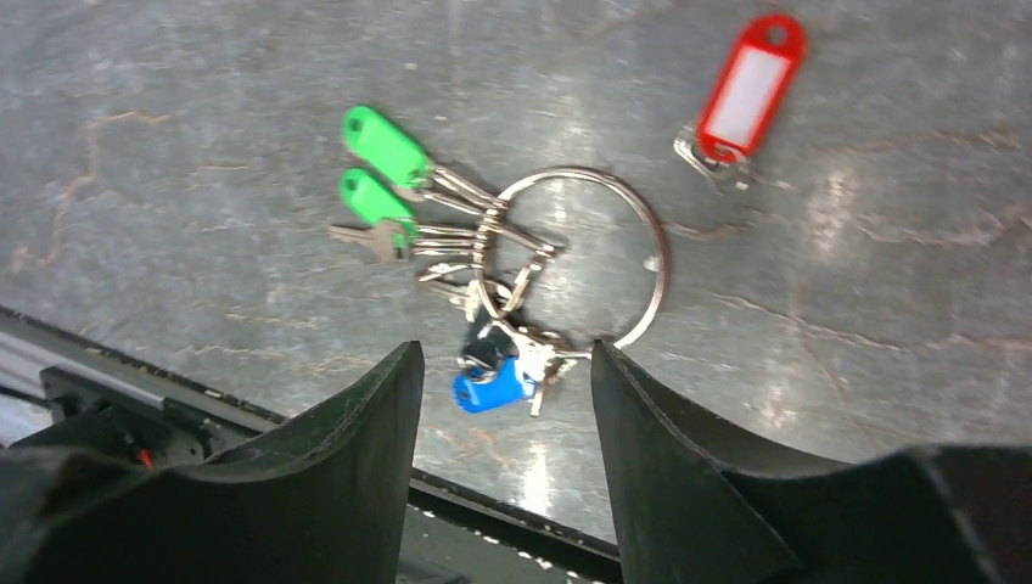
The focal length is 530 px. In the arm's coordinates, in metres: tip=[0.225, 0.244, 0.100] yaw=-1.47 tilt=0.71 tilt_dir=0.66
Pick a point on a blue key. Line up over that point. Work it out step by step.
Blue key: at (493, 389)
Spot straight below the gripper: (593, 279)
Error right in the image ≈ -0.047 m
Error up in the image ≈ -0.061 m
Image right, in the arm's axes = (cos(yaw), sin(yaw)) = (cos(-1.47), sin(-1.47)) = (0.101, -0.995)
Image up, in the arm's axes = (-sin(yaw), cos(yaw)) = (0.995, 0.101)
Move = error right × image right + error up × image up = -0.047 × (0.101, -0.995) + (-0.061) × (0.995, 0.101) = (-0.065, 0.041) m
Goal = tip + move = (0.225, 0.244) + (-0.065, 0.041) = (0.160, 0.285) m
Distance to move = √((-0.065)² + 0.041²) = 0.077 m
Lined up already (within 0.02 m)? 0.077 ≥ 0.02, so no
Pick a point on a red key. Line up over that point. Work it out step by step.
Red key: at (752, 85)
Spot straight below the gripper: (593, 279)
Error right in the image ≈ 0.055 m
Error up in the image ≈ 0.075 m
Image right, in the arm's axes = (cos(yaw), sin(yaw)) = (cos(-1.47), sin(-1.47)) = (0.101, -0.995)
Image up, in the arm's axes = (-sin(yaw), cos(yaw)) = (0.995, 0.101)
Move = error right × image right + error up × image up = 0.055 × (0.101, -0.995) + 0.075 × (0.995, 0.101) = (0.080, -0.047) m
Goal = tip + move = (0.225, 0.244) + (0.080, -0.047) = (0.305, 0.197) m
Distance to move = √(0.080² + (-0.047)²) = 0.093 m
Lined up already (within 0.02 m)? 0.093 ≥ 0.02, so no
